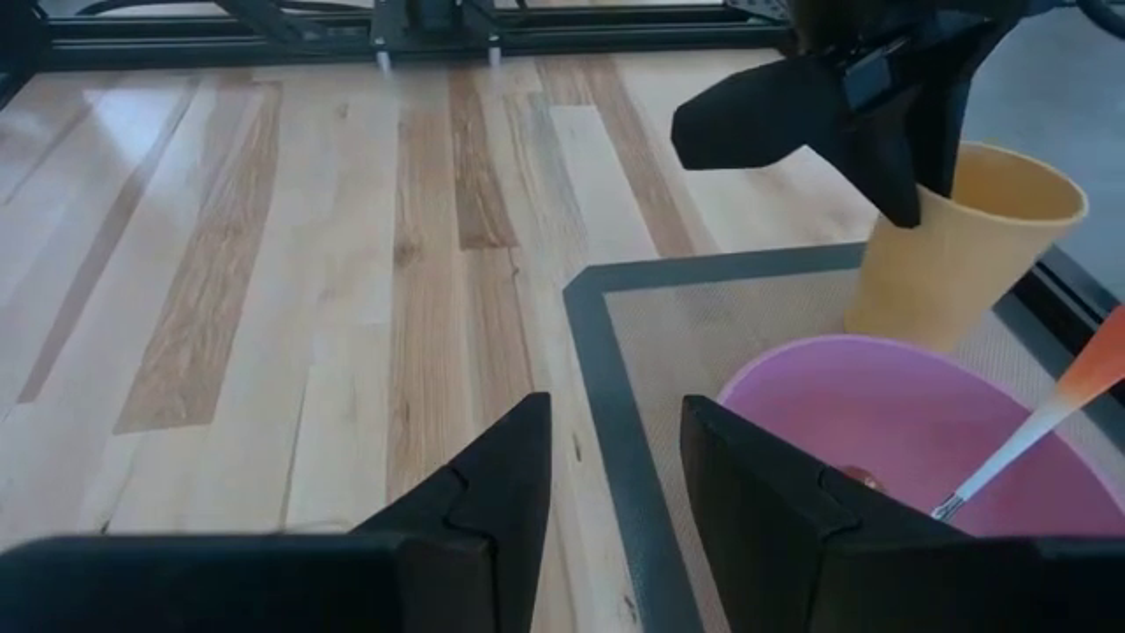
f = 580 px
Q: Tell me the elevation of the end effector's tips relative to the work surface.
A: The tips are 0.165 m up.
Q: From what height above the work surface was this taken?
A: It's 0.259 m up.
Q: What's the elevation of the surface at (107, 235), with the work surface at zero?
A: It's 0.000 m up.
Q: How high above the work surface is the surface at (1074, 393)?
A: Its height is 0.085 m.
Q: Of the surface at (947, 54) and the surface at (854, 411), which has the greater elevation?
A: The surface at (947, 54) is higher.
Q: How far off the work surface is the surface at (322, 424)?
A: Its height is 0.000 m.
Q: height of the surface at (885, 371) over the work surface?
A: Its height is 0.069 m.
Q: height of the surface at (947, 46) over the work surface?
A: It's 0.169 m up.
